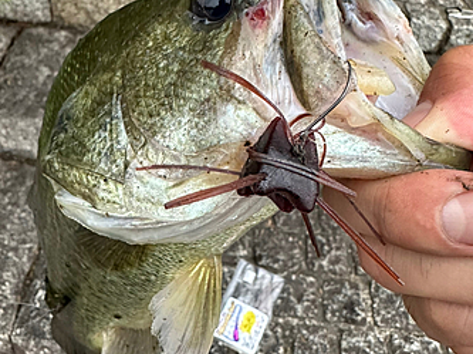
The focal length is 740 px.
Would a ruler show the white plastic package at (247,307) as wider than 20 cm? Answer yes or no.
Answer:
no
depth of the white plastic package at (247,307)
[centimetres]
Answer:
It's roughly 129 cm from the lens.
